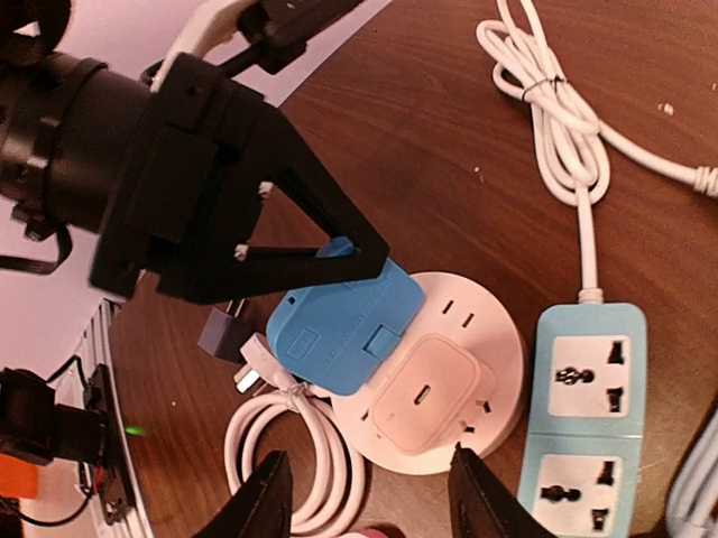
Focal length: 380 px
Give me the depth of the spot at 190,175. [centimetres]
8.6 cm.
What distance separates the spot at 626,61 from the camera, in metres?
0.205 m.
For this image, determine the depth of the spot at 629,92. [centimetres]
19.6 cm.
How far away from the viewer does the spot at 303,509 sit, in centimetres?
18.5 cm.
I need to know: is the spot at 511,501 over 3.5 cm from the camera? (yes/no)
Yes.
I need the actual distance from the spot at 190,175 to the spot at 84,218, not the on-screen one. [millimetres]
49 mm.
